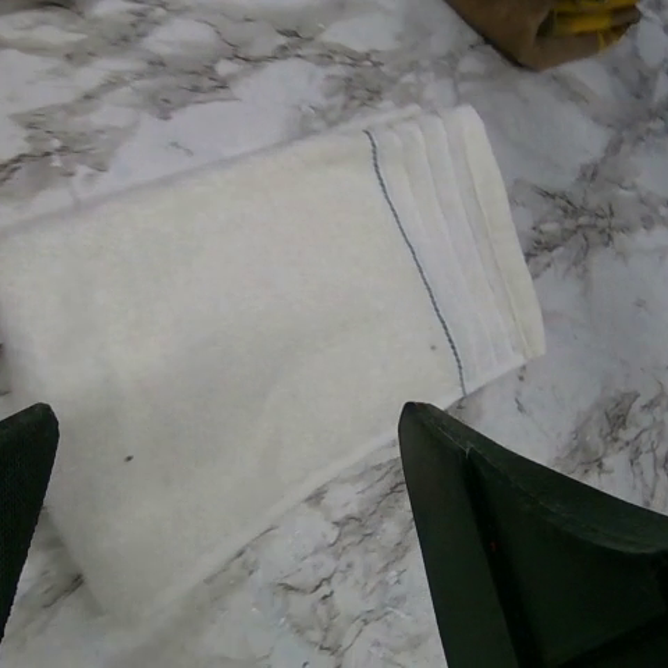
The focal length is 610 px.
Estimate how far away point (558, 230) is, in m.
0.407
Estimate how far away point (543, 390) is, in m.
0.369
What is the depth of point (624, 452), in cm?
38.5
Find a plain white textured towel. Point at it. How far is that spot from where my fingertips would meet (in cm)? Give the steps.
Where the fingertips would meet: pixel (226, 416), depth ~ 14.9 cm
Plain white textured towel: pixel (288, 291), depth ~ 29.1 cm
Ahead = object depth - fingertip depth = 29.1 - 14.9 = 14.2 cm
Right of the fingertips ~ 2.3 cm
Down from the fingertips ~ -4.3 cm
Distance = sqrt(ahead**2 + right**2 + down**2) = sqrt(14.2**2 + 2.3**2 + (-4.3)**2) = 15.0 cm
